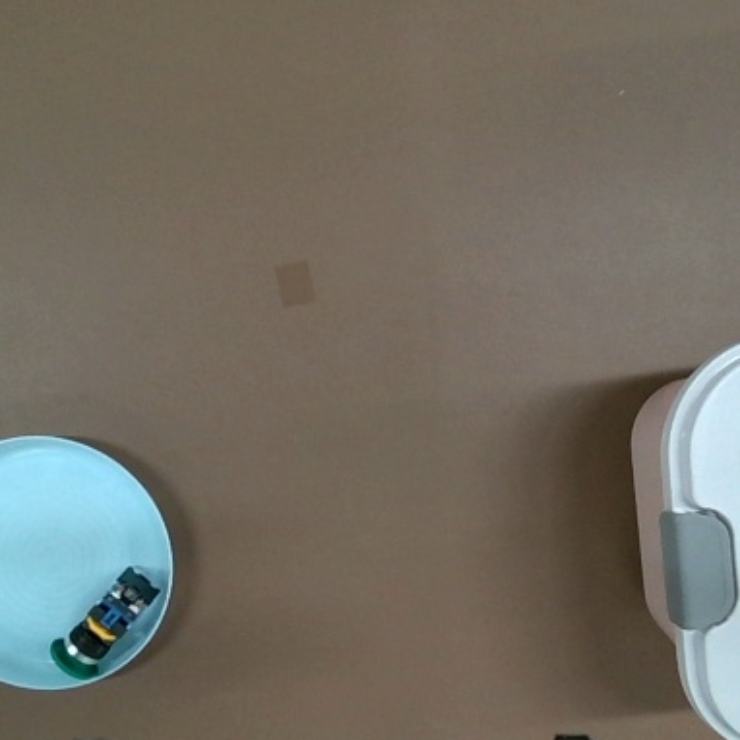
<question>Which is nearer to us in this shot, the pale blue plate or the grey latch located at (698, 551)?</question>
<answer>grey latch</answer>
